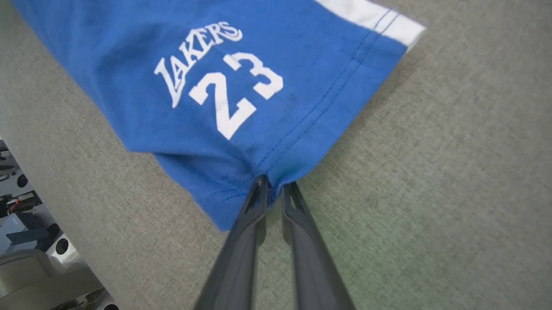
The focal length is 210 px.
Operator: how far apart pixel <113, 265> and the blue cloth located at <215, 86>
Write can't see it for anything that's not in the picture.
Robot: around 13.4 cm
